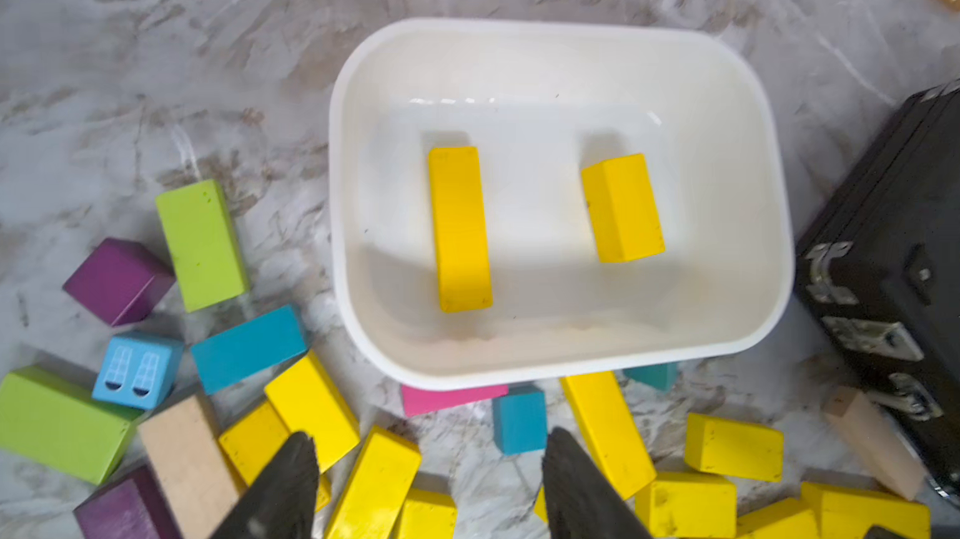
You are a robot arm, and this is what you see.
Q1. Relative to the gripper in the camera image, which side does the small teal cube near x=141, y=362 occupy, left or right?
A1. left

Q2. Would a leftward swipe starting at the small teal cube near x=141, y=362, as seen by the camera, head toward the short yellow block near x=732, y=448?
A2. no

